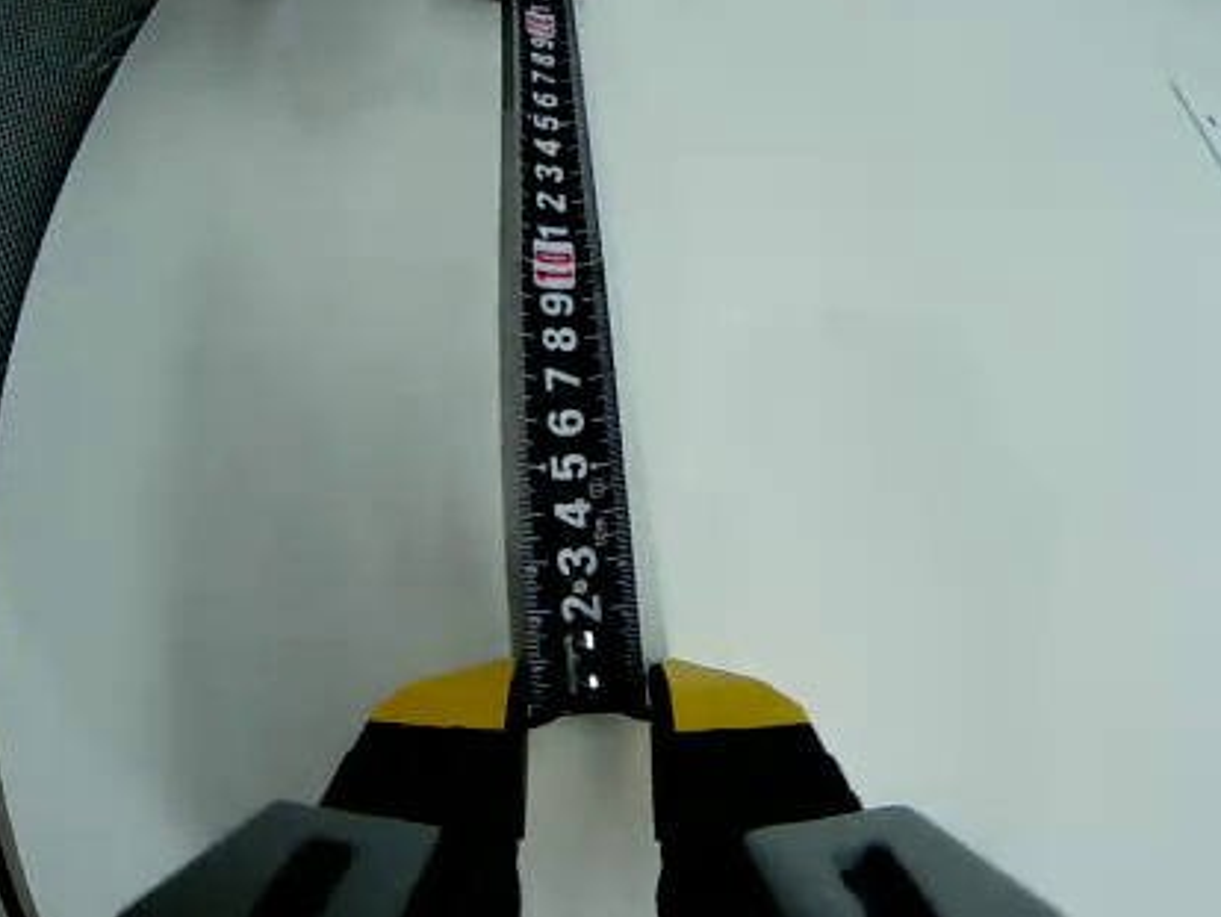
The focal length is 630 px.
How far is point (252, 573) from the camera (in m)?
0.13
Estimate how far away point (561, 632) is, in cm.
10.9
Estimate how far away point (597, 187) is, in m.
0.17
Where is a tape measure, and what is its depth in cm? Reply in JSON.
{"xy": [579, 632], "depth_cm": 10.9}
